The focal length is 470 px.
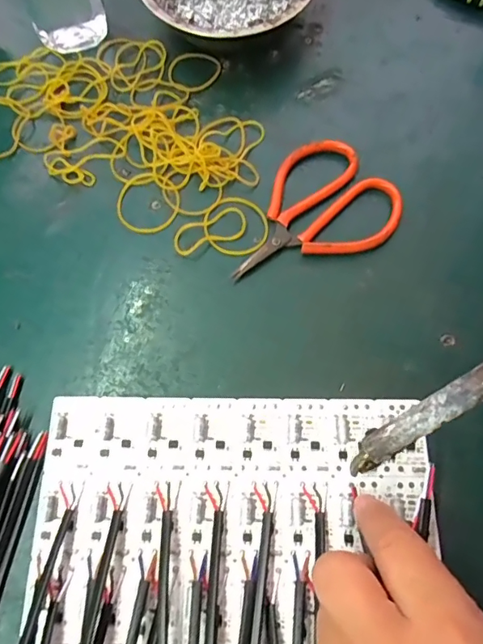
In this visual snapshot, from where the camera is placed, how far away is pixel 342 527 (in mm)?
247

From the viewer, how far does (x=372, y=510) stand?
8.83 inches

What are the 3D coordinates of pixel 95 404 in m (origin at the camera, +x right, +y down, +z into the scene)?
(-0.081, 0.046, 0.265)

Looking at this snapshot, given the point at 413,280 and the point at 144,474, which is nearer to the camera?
the point at 144,474

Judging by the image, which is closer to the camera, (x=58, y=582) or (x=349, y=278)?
(x=58, y=582)

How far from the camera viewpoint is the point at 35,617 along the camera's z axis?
9.03 inches

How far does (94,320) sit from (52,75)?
196mm

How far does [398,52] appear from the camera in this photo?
344 millimetres

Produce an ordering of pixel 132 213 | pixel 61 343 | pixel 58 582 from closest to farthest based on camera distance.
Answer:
1. pixel 58 582
2. pixel 61 343
3. pixel 132 213

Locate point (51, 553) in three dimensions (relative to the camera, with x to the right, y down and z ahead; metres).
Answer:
(-0.095, 0.115, 0.241)

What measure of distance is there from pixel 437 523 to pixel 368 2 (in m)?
0.372

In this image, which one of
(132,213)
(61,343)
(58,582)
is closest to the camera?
(58,582)

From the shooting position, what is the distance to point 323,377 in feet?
0.894

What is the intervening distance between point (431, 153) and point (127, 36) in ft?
0.799

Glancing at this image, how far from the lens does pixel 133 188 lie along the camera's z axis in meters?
0.311

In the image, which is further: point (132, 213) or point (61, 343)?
point (132, 213)

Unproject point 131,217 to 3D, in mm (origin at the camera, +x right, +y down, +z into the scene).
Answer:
(-72, -69, 306)

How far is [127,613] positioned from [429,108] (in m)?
0.356

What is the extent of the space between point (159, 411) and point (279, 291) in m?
0.100

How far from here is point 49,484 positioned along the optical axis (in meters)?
0.251

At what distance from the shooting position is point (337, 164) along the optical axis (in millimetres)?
321

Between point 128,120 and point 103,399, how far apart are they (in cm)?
19.3

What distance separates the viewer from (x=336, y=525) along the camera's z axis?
0.811ft
